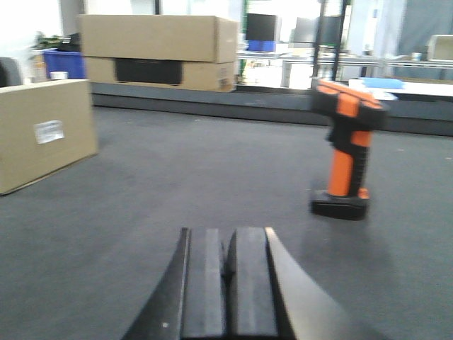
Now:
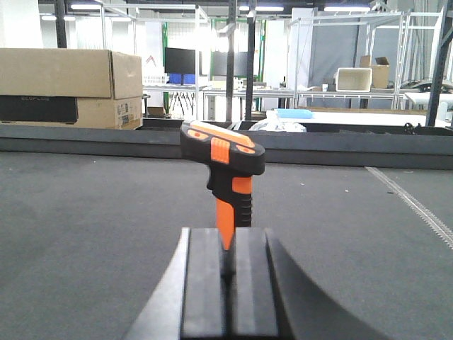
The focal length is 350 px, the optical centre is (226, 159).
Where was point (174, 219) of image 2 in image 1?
[279, 171]
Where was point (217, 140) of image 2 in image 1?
[345, 96]
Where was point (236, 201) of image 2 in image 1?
[355, 153]
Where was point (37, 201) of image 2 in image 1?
[161, 149]
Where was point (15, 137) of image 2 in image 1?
[129, 96]
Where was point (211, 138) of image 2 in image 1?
[340, 94]
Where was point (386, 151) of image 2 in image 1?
out of view
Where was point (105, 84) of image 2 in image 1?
[210, 49]
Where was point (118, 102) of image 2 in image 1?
[219, 66]
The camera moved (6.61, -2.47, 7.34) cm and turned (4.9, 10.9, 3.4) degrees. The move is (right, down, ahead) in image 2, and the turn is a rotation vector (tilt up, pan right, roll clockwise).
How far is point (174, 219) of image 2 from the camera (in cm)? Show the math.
Match in image 1: (279, 171)
Lens distortion: small
With the camera's turn undone = (279, 171) rotated by (-4.9, -10.9, -3.4) degrees = (214, 200)
Shift in x = 214 - 174 = 40 px
Pixels from centre = 214 - 226 = -12 px
Depth = (focal length * move right - pixels from centre * move ahead) / shift = (350 * 6.61 - (-12) * 7.34) / 40 = (2313.5 - (-88.08)) / 40 = 2401.58 / 40 = 60.0 cm
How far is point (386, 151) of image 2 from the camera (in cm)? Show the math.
Match in image 1: out of view, so can't triangulate
Depth by eye ≈ 92.5 cm
